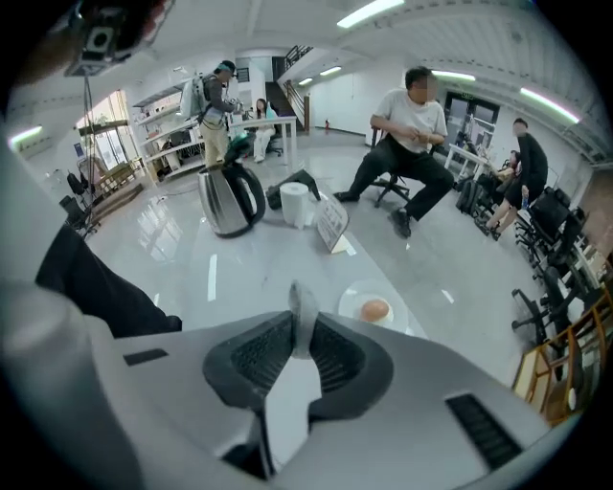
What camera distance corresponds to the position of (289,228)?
1.553 feet

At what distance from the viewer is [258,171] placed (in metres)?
2.154

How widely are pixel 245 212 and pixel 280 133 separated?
3.305m

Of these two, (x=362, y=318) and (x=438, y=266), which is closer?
(x=362, y=318)

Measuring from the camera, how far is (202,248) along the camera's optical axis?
40.6 centimetres

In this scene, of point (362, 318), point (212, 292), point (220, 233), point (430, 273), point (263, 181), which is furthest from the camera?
point (263, 181)

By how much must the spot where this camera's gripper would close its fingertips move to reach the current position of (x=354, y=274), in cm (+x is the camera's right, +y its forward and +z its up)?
(13.4, 24.7, -3.1)

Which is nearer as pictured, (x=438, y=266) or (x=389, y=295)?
(x=389, y=295)

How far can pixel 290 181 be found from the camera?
0.545 meters

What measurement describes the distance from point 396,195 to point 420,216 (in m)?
0.656

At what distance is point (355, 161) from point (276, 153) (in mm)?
1748

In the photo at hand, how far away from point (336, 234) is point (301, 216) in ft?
0.458

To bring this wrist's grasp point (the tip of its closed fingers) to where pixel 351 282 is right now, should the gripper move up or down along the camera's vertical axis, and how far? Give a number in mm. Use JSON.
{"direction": "down", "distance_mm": 48}

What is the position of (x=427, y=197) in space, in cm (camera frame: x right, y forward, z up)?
(100.8, 94.9, 36.2)

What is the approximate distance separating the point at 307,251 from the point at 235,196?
260 mm

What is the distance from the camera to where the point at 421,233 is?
1.125m

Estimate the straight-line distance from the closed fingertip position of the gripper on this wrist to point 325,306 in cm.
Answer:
21.7

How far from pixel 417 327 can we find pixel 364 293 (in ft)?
0.494

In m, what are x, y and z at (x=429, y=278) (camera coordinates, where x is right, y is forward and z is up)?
(0.870, 0.808, -0.263)

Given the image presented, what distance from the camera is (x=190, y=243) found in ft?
3.471

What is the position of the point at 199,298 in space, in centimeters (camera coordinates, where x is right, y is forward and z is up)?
(-26.0, 29.4, -14.0)

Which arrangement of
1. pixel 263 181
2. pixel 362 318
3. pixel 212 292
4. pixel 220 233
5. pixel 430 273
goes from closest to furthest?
pixel 362 318
pixel 212 292
pixel 220 233
pixel 430 273
pixel 263 181

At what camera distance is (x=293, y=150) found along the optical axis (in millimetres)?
1774

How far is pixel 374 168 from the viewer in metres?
1.105

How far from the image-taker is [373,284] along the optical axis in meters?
0.319

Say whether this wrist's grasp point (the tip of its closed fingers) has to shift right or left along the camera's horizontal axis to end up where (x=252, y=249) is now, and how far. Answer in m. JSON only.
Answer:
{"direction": "left", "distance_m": 0.149}

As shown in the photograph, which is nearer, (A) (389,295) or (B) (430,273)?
(A) (389,295)
